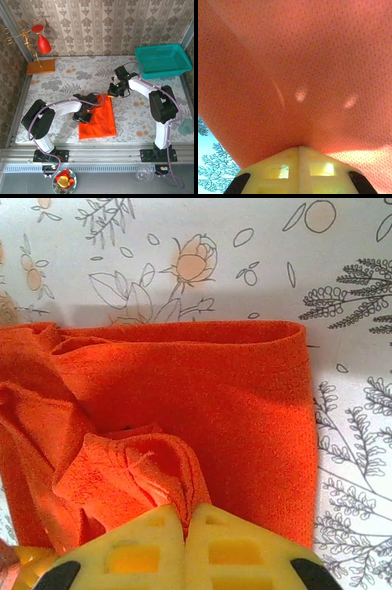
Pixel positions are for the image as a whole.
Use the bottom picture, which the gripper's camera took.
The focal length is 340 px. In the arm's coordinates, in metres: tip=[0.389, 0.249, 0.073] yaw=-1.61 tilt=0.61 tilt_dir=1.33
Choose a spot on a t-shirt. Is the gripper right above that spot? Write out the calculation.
T-shirt: at (204, 385)
Where the gripper would land: (256, 448)
Error right in the picture ≈ -0.022 m
Error up in the picture ≈ 0.023 m
Picture right, in the arm's axes = (cos(yaw), sin(yaw)) = (cos(-1.61), sin(-1.61)) = (-0.039, -0.999)
Picture up, in the arm's axes = (-sin(yaw), cos(yaw)) = (0.999, -0.039)
Move = error right * picture right + error up * picture up = -0.022 * (-0.039, -0.999) + 0.023 * (0.999, -0.039) = (0.024, 0.021) m
Goal = tip + move = (0.389, 0.249) + (0.024, 0.021) = (0.413, 0.270) m
Distance to move = sqrt(0.024^2 + 0.021^2) = 0.032 m
Lined up (within 0.02 m)? 0.032 >= 0.02, so no
